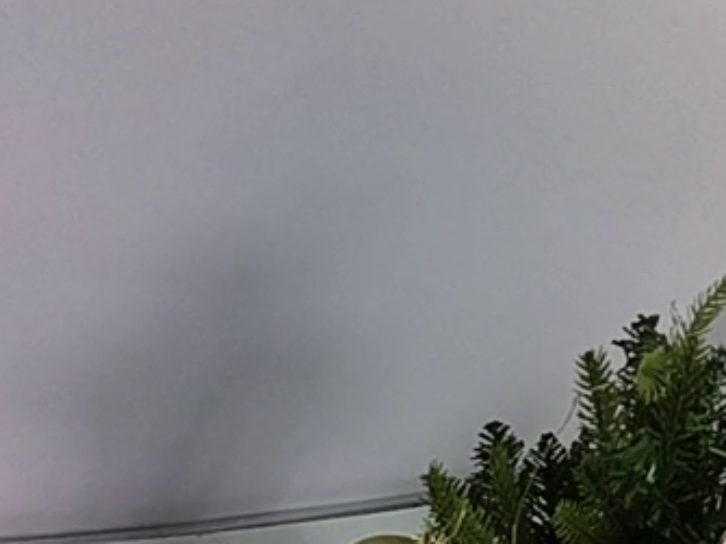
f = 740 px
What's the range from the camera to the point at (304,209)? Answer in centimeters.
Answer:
51.5 cm
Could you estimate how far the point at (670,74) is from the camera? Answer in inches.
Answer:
24.2 in
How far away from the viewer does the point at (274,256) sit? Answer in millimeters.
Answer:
526 mm
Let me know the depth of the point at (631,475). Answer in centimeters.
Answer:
26.4 cm
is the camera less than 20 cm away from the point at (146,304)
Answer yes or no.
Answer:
no
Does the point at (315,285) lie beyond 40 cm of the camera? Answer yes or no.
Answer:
yes
